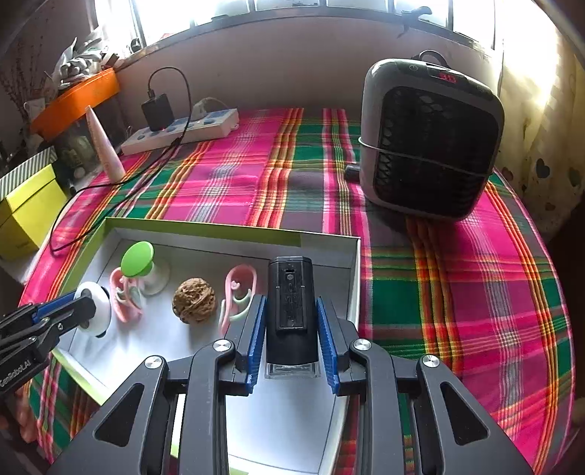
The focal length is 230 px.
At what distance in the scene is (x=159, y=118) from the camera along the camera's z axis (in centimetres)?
33.5

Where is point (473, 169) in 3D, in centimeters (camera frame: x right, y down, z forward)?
(13.8, -5.3, 12.9)

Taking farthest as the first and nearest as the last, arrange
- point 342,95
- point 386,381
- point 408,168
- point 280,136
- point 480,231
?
1. point 342,95
2. point 280,136
3. point 480,231
4. point 408,168
5. point 386,381

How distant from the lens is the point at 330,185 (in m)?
0.22

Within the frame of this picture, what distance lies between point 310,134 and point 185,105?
34.2cm

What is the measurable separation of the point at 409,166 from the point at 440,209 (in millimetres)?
50

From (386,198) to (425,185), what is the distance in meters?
0.04

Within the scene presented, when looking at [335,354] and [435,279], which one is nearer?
[335,354]

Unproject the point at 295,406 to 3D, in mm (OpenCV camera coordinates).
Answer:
(2, 97, 106)

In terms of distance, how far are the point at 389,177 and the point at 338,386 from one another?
0.15 meters

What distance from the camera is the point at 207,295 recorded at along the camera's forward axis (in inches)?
5.41

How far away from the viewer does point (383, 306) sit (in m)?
0.14

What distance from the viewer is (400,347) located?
12.4 centimetres

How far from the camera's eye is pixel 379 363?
65 millimetres

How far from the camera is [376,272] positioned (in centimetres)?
16.1

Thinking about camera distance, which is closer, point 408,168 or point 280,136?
point 408,168

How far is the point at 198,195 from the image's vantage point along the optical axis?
23.5 centimetres

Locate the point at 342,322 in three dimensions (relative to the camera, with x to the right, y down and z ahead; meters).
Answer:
(0.022, 0.037, 0.093)

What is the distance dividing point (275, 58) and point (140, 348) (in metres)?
0.50

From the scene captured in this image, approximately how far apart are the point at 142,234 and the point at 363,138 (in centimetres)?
21.1

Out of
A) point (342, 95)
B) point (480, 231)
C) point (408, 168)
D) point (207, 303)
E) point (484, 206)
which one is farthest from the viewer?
point (342, 95)

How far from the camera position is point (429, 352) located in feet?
0.38

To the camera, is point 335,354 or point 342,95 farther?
point 342,95
